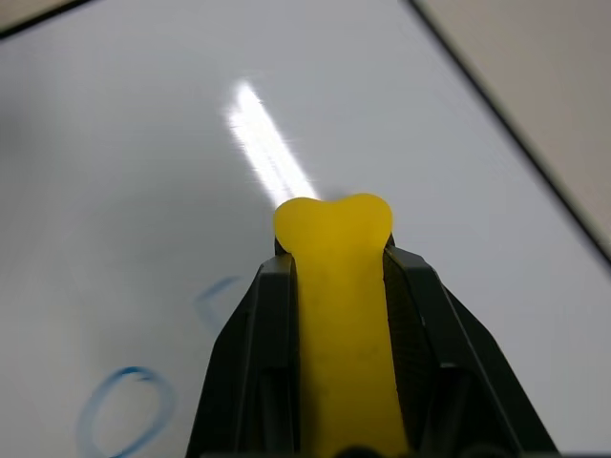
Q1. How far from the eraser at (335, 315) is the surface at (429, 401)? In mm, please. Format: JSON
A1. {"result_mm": 29}

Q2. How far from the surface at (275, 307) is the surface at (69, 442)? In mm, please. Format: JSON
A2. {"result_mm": 99}

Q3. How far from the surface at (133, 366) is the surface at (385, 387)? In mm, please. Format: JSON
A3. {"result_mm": 85}

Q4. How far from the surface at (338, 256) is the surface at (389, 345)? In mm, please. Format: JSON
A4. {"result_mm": 24}

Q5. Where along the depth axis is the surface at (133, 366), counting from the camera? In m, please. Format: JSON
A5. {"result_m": 0.122}

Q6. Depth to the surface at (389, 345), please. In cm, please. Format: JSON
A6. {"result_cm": 8.5}

